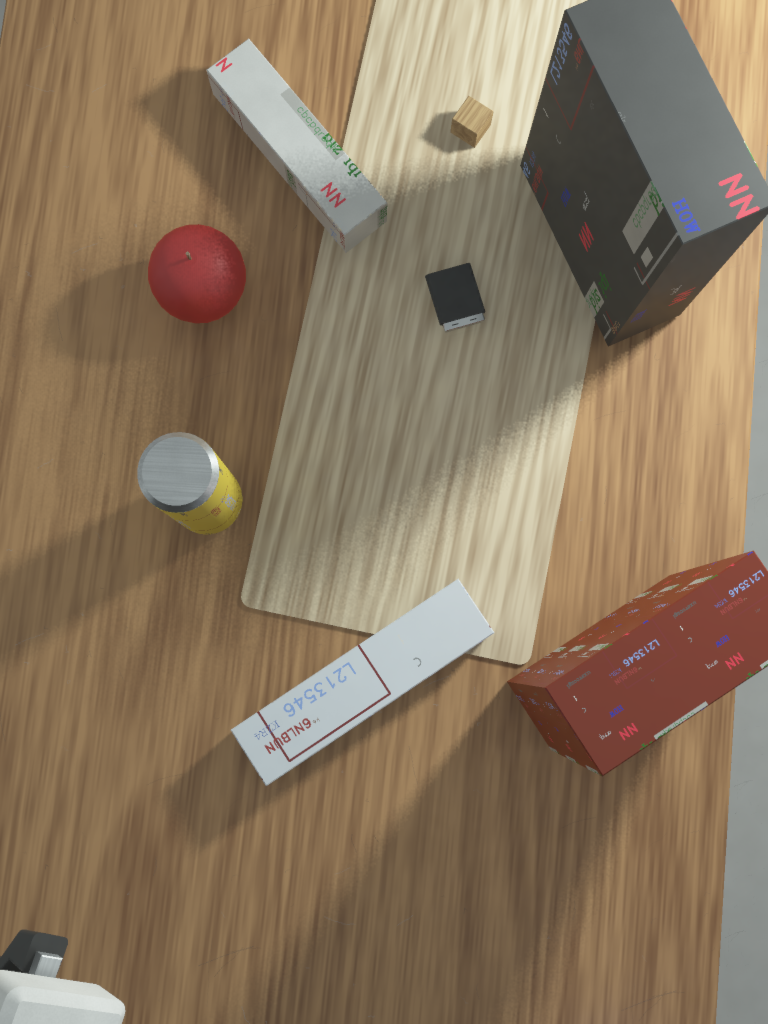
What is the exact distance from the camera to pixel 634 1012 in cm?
80.6

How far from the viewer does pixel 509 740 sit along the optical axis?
2.726 ft

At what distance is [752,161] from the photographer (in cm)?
66.1

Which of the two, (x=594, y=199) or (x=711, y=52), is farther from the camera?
(x=711, y=52)

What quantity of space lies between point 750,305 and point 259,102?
41.1cm

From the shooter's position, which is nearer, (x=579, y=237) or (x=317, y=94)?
(x=579, y=237)

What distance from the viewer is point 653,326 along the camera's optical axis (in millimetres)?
868

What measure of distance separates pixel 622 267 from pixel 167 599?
0.41m

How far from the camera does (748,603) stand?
651mm

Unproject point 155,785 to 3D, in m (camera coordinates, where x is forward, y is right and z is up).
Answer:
(0.826, -0.169, -0.202)

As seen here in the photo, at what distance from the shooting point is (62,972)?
0.81 m

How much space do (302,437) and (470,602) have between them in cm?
18.2

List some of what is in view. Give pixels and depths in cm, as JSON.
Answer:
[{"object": "box", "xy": [297, 145], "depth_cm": 84.8}, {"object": "block", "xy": [471, 121], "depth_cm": 86.7}]

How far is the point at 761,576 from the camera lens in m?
0.65

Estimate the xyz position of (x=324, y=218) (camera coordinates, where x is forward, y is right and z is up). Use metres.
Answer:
(0.858, -0.046, 0.225)

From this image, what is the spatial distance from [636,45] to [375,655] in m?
0.43

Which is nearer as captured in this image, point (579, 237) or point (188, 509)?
point (188, 509)

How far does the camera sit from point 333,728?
795 mm
